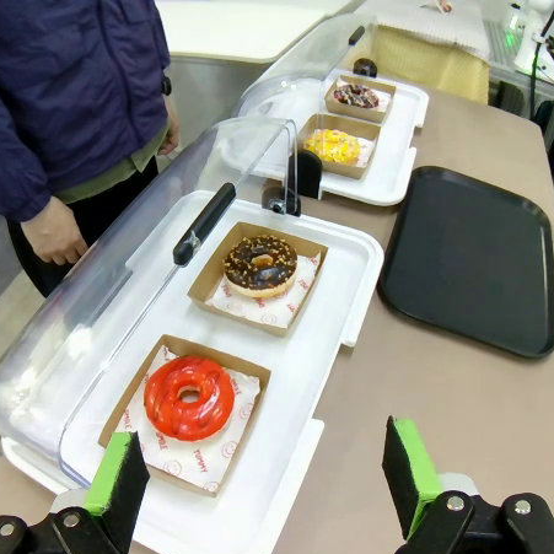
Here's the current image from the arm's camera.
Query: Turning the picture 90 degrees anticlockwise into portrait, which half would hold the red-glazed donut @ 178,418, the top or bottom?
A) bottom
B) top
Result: A
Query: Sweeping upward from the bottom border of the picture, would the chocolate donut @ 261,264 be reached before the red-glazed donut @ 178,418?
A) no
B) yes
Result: A
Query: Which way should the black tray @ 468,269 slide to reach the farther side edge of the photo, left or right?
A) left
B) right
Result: A
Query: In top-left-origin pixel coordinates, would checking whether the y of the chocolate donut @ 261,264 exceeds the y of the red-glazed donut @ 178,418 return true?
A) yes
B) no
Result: B
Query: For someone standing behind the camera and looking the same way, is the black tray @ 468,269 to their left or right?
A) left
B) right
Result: B
